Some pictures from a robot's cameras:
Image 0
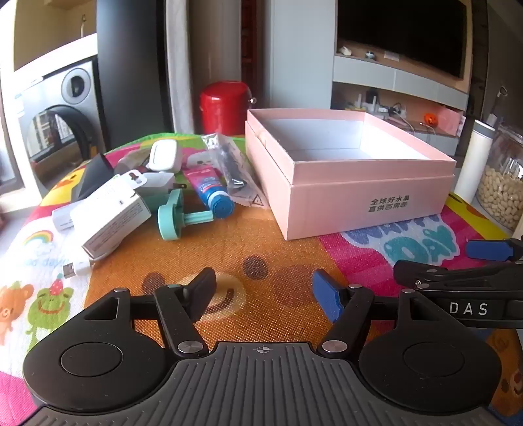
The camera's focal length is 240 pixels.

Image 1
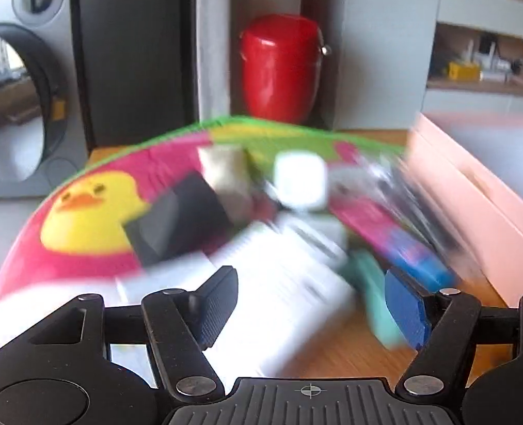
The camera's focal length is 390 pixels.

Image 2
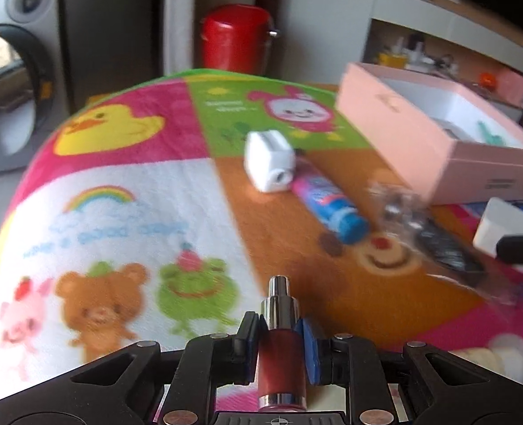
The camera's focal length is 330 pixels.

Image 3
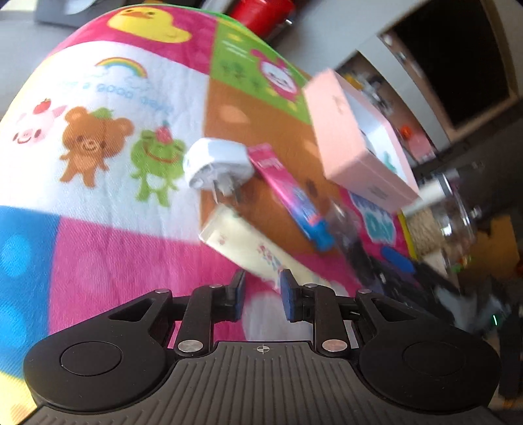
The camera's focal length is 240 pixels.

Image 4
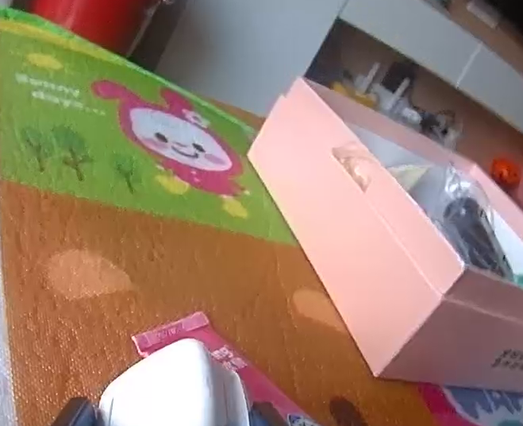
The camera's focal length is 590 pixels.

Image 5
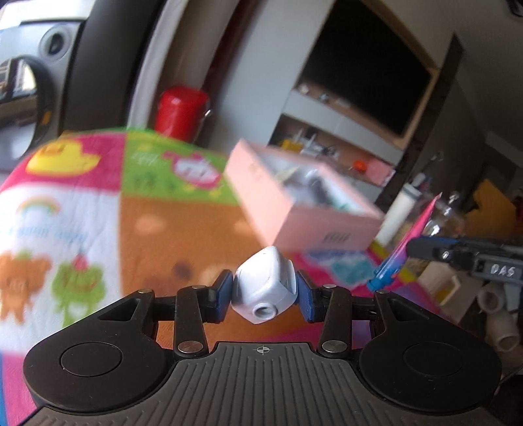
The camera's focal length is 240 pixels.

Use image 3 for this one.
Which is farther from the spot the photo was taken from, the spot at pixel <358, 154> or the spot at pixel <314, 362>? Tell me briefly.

It's the spot at pixel <358, 154>.

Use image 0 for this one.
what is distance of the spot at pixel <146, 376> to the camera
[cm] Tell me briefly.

Depth: 4.6 centimetres.

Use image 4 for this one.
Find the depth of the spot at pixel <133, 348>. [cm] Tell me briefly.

About 19.7 centimetres from the camera.

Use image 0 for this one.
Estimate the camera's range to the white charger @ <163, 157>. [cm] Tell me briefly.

28.1 centimetres or so.

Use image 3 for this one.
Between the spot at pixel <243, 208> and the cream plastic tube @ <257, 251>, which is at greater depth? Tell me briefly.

the spot at pixel <243, 208>

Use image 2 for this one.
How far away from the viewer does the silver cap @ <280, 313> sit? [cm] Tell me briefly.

Its depth is about 13.2 centimetres.

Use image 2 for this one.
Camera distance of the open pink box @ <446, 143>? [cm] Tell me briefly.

Around 23.3 centimetres.

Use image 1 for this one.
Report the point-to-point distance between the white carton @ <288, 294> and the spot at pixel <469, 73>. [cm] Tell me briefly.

About 202.3 centimetres apart.

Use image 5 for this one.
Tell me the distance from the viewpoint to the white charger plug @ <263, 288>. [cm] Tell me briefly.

Roughly 12.0 centimetres.

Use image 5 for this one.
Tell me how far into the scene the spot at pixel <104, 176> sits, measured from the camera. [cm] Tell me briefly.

I'd say 26.8 centimetres.

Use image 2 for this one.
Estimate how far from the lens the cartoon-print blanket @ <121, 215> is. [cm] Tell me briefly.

The cartoon-print blanket @ <121, 215> sits about 21.7 centimetres away.

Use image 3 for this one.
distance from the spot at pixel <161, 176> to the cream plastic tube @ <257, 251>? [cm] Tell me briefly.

The distance is about 8.7 centimetres.

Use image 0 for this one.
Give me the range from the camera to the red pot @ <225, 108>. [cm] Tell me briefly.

Approximately 103.6 centimetres.

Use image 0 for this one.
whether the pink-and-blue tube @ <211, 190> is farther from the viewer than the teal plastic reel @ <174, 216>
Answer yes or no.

Yes

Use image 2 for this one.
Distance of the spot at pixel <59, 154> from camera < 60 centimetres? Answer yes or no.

Yes

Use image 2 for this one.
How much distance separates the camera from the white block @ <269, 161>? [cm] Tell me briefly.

It's roughly 23.2 centimetres from the lens.

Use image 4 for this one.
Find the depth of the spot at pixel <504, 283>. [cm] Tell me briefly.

Looks like 25.3 centimetres.

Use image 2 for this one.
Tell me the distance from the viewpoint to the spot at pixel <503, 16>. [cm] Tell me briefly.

Approximately 161.5 centimetres.

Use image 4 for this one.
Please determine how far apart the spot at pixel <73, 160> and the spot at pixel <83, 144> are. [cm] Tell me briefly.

They're about 2.2 centimetres apart.

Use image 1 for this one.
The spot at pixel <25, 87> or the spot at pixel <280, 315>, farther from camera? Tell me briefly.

The spot at pixel <25, 87> is further.

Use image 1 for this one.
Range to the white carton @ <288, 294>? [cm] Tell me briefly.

Around 19.2 centimetres.

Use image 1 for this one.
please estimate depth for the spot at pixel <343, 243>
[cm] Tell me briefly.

Roughly 25.1 centimetres.

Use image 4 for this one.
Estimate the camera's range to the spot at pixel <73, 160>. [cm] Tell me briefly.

Roughly 28.1 centimetres from the viewpoint.

